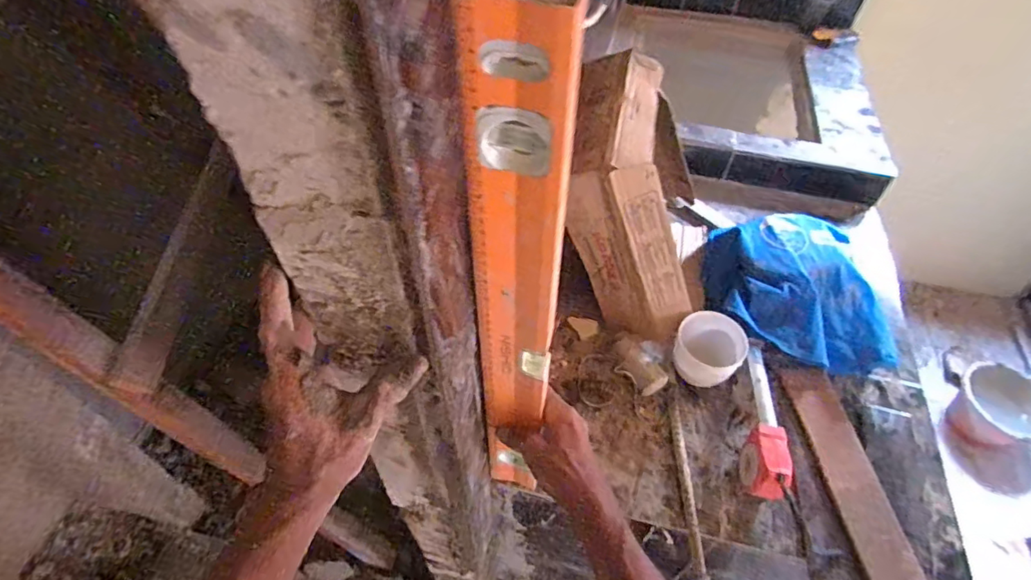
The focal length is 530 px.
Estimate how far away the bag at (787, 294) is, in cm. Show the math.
Edge pixels: (702, 257), (898, 355)
Real size ~ 34.4 cm
Size in pixels = sqrt((898 - 702)**2 + (355 - 257)**2) = 219 px
Depth = focal length * real size / size in pixels = 530 * 34.4 / 219 = 83.3 cm
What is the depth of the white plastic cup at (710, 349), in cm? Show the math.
Edge pixels: (710, 311), (710, 387)
Real size ~ 11.3 cm
Size in pixels = 387 - 311 = 76 px
Depth = focal length * real size / size in pixels = 530 * 11.3 / 76 = 78.8 cm
